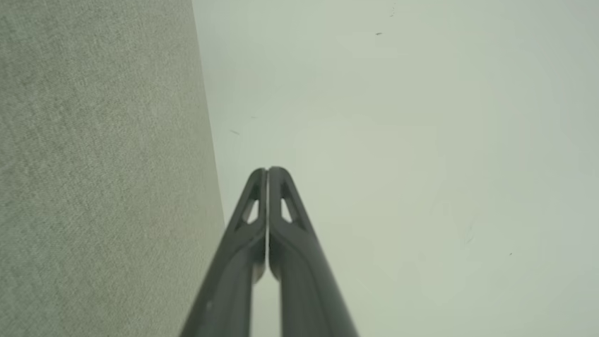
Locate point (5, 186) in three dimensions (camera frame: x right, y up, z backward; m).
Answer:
(-0.133, -0.008, -0.139)

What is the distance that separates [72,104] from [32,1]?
0.056m

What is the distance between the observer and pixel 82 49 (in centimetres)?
19.0

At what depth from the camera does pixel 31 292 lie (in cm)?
15.4

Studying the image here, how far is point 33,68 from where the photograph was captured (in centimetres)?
15.3

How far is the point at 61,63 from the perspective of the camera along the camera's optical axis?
17.3 cm

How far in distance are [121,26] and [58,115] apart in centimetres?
9.3

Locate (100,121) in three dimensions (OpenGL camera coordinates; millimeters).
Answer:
(-128, 31, -208)

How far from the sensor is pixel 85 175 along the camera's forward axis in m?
0.194

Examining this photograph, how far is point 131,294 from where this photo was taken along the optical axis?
0.248 m

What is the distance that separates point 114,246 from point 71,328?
0.058 m

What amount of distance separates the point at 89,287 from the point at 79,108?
11.1 cm

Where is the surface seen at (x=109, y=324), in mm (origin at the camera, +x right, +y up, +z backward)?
(-131, -108, -221)

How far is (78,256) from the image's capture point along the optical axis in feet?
0.620

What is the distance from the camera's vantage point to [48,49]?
0.163 m

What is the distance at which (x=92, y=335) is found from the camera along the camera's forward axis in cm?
20.3
